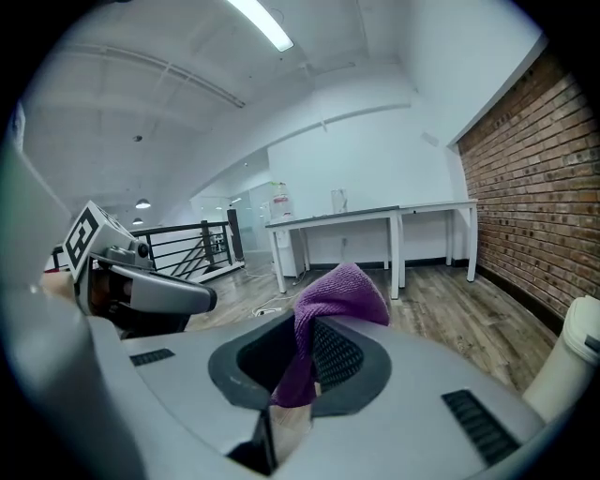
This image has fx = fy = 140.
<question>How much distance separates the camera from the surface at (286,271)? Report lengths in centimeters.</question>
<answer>195.6</answer>
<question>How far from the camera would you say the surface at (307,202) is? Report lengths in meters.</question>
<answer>1.970</answer>
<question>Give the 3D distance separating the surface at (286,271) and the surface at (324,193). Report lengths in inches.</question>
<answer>47.1</answer>
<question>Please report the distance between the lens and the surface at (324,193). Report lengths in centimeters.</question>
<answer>183.8</answer>
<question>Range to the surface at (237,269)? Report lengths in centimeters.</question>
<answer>270.8</answer>
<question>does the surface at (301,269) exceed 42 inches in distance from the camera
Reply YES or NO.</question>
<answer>YES</answer>
